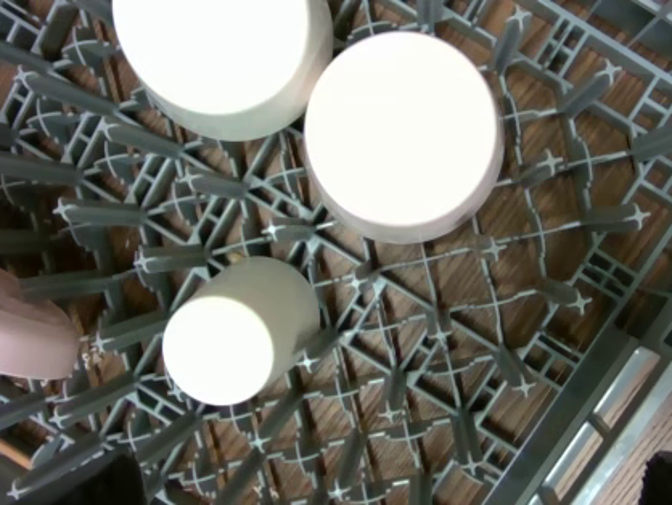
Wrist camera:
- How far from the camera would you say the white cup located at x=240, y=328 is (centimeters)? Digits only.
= 25.7
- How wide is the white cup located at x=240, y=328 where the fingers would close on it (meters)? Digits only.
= 0.059
